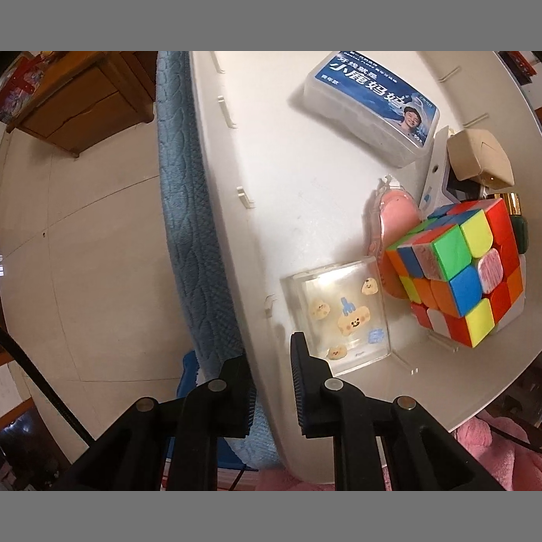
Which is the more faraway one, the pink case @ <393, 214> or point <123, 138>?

point <123, 138>

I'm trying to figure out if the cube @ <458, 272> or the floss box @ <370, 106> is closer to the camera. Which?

cube

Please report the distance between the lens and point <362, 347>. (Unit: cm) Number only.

16.0

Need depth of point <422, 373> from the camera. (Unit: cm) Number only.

14.1

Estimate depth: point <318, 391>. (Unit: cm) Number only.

7.6

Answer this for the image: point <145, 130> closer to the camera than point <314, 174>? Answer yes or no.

no

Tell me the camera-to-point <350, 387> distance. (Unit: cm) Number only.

7.3

